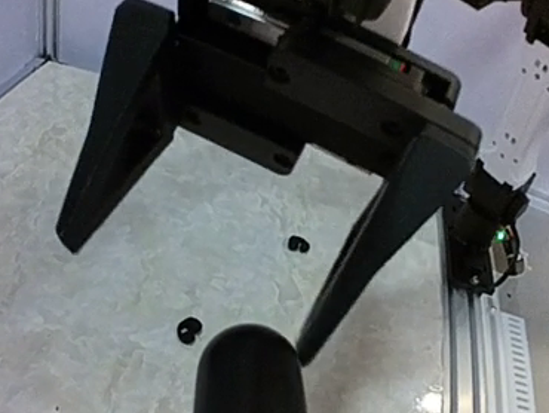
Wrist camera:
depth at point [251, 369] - 9.5 cm
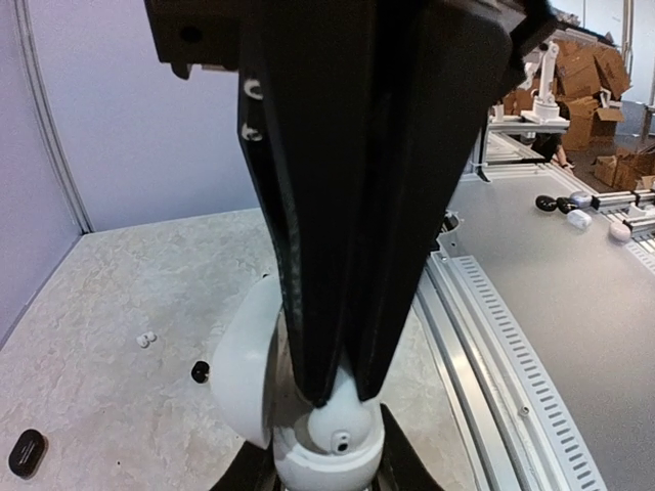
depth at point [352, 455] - 6.0 cm
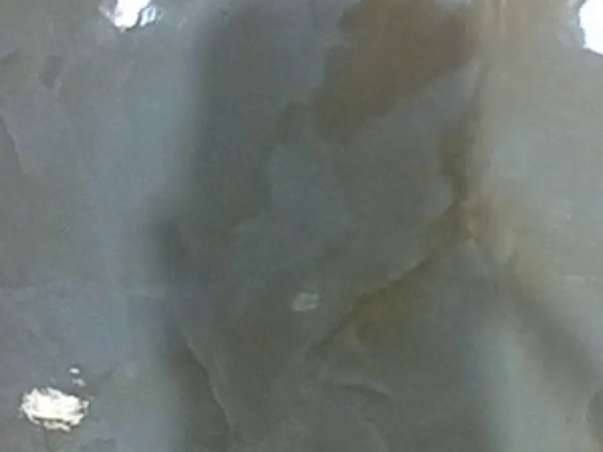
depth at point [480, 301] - 9.1 cm
